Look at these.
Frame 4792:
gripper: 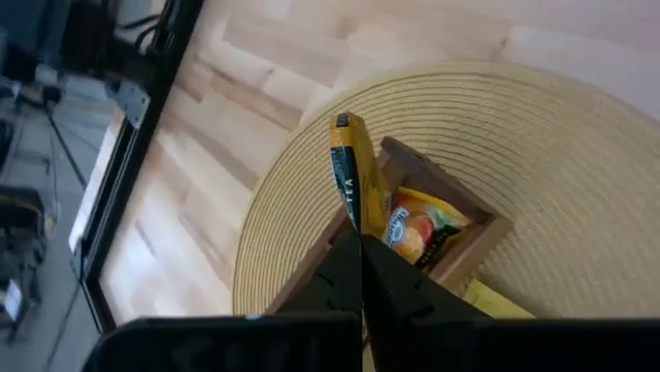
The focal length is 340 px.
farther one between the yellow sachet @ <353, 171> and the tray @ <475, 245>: the tray
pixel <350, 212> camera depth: 10.6 cm
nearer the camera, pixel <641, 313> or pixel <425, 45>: pixel <641, 313>
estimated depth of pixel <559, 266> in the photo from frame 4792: 19.0 cm
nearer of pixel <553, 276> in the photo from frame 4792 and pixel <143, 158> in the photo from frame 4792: pixel <553, 276> in the photo from frame 4792
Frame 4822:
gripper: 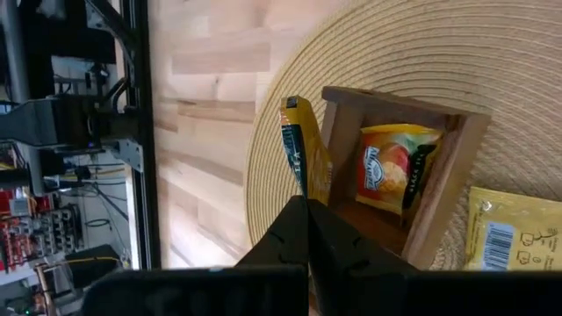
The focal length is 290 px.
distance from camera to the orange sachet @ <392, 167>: 17.7 cm
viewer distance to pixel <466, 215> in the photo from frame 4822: 17.6 cm
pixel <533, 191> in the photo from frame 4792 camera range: 20.3 cm
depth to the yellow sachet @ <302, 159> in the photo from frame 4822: 10.6 cm
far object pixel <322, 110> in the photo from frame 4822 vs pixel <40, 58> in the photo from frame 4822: pixel <40, 58> in the photo from frame 4822
